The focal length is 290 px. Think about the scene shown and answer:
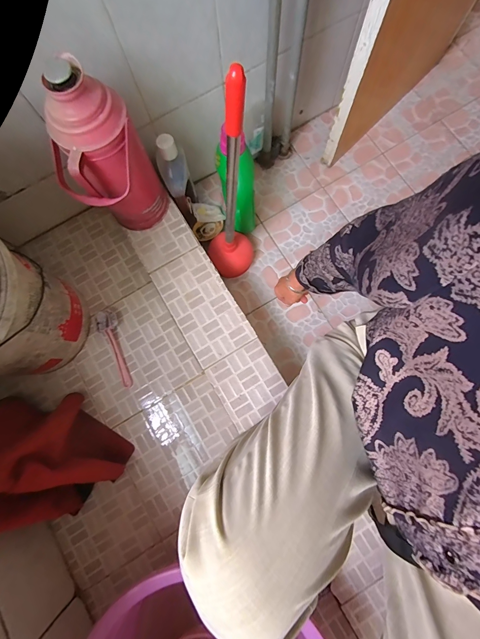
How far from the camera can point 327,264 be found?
18.82 inches

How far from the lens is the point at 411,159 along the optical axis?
976 millimetres

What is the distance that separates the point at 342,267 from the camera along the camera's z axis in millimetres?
442

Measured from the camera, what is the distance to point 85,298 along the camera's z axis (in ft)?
2.622

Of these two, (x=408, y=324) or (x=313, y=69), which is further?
(x=313, y=69)

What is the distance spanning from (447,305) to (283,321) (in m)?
0.707

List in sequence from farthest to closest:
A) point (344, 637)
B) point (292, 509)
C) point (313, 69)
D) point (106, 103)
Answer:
point (313, 69) > point (344, 637) > point (106, 103) > point (292, 509)

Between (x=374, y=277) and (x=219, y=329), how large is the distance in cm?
51.6

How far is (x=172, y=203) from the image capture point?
80.4 cm

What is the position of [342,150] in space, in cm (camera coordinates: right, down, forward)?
(33.9, -56.1, 96.7)

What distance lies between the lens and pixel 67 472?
61.0 centimetres

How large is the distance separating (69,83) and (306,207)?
69.9cm

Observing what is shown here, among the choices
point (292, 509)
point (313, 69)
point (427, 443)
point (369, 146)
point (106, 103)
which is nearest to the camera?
point (427, 443)

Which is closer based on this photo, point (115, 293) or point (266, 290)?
point (115, 293)

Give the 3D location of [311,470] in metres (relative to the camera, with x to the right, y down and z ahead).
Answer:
(0.072, 0.153, 0.295)

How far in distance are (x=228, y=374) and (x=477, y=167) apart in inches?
24.41

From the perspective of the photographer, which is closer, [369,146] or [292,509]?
[292,509]

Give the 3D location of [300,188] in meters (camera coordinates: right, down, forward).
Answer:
(0.203, -0.439, 0.981)

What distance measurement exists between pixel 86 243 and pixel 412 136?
1.098 meters

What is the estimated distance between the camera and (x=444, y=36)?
0.987 metres

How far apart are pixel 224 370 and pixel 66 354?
0.395m

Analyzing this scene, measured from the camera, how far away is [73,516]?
712 mm

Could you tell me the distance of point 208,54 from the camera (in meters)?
0.660
